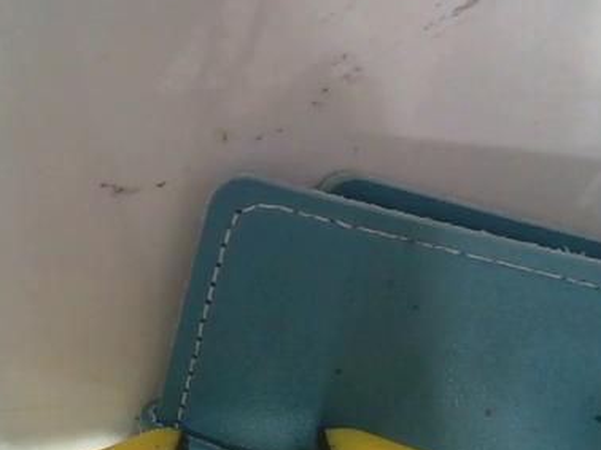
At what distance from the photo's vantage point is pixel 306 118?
8.3 cm

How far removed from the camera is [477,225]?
0.094m

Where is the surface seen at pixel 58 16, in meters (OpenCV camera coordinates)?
(-0.028, -0.024, 0.069)

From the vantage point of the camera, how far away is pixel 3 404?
87 millimetres

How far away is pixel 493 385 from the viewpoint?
0.298 feet

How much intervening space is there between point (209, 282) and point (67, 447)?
1.44 inches

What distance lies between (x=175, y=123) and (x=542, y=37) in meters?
0.052

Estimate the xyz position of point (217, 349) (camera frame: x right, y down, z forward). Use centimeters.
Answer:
(-1.2, 1.7, 8.7)

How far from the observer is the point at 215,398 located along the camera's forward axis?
3.52 inches

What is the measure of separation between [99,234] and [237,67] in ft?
0.093

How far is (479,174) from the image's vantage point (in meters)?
0.095

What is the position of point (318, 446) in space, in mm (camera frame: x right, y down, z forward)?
(2, 31, 88)

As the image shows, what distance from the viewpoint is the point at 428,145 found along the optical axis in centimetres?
9.1

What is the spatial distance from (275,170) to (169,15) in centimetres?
2.5

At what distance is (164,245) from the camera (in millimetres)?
84

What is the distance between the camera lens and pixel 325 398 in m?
0.090

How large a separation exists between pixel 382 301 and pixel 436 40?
35 mm
